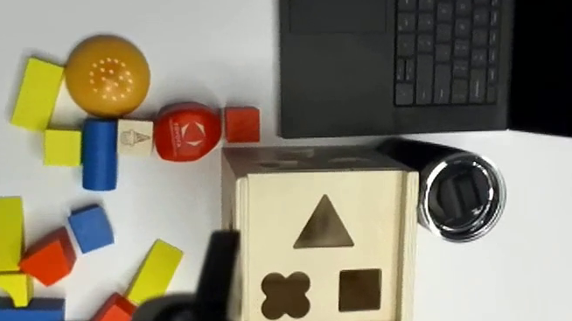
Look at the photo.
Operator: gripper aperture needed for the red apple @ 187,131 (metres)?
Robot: 0.057 m.
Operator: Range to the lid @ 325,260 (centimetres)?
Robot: 49.0 cm.
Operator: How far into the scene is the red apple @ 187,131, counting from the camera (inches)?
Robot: 21.1 in.
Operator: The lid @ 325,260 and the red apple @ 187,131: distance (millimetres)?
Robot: 159 mm.
